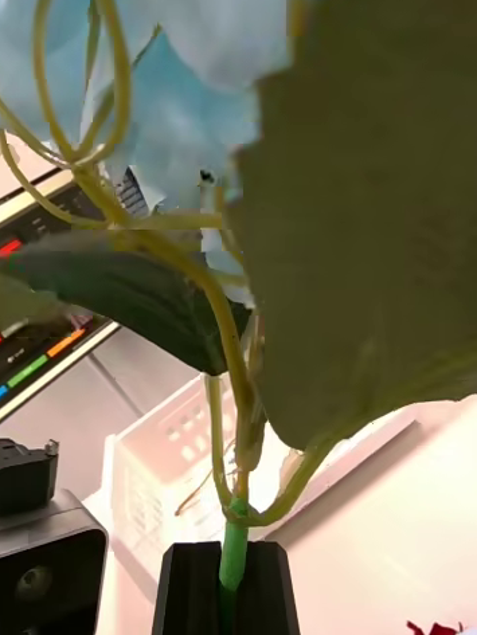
### Need to know the nearer one: the surface at x=118, y=479 or the surface at x=474, y=457.
the surface at x=474, y=457

### How much distance separates the camera from the surface at x=444, y=454?
52.3 cm

### Of the surface at x=82, y=324 and the surface at x=364, y=536, which is a longer way from the camera?
the surface at x=82, y=324

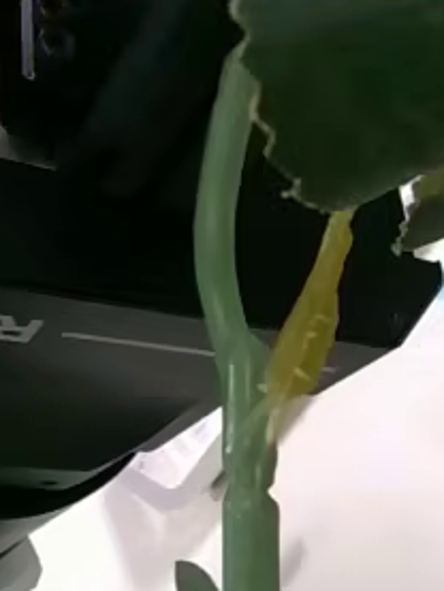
### Need to know the nearer one: the surface at x=289, y=547 or the surface at x=201, y=374.
the surface at x=201, y=374

### How much distance separates the camera from the surface at x=60, y=214?
11.3 cm

### Of the surface at x=156, y=485 and the surface at x=182, y=71, which is a longer way from the camera?
the surface at x=156, y=485

